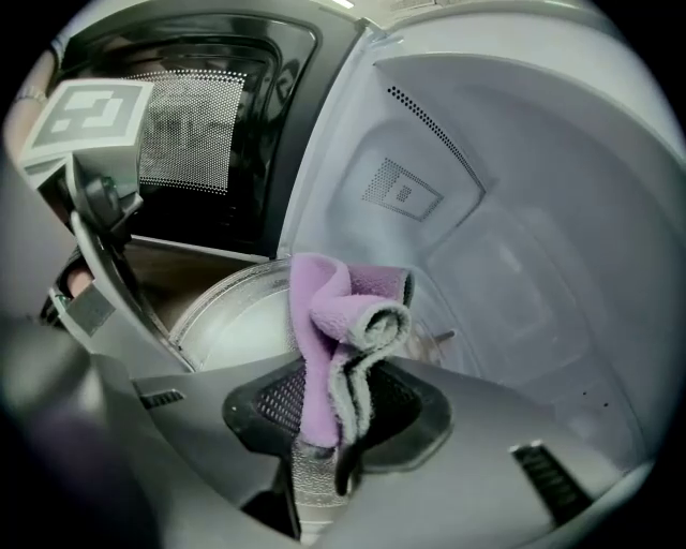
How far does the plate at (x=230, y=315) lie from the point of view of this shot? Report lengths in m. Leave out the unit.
0.11

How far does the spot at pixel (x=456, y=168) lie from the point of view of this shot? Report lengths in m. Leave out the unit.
0.15

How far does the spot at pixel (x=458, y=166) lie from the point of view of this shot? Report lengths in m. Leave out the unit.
0.15

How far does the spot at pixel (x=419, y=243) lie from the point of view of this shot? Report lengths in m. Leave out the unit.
0.27

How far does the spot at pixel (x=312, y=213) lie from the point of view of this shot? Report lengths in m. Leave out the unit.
0.15

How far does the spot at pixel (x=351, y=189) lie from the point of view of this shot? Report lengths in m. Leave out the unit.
0.17

